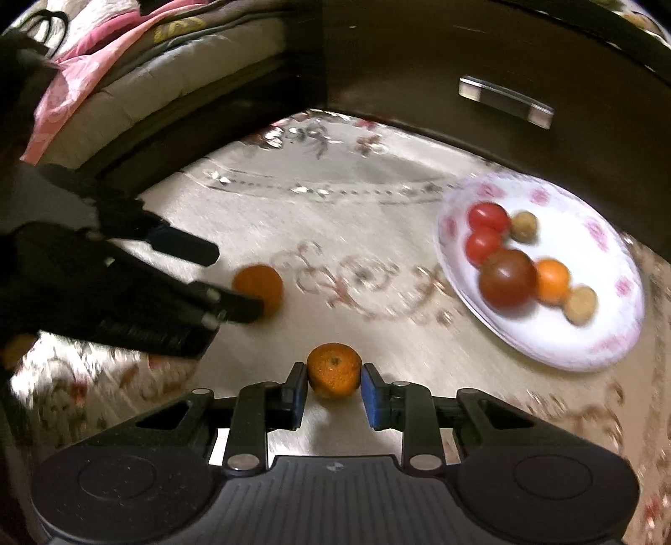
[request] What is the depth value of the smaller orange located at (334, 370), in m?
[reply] It's 0.133 m away.
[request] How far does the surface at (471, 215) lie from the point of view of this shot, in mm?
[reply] Roughly 215 mm from the viewpoint.
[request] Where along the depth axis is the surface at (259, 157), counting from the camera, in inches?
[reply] The depth is 12.3 in.
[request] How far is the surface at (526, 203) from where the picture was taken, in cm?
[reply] That's 23.4 cm.
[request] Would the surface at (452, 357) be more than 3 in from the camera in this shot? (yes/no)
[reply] yes
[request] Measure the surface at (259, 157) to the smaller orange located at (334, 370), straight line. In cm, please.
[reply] approx 27.3 cm
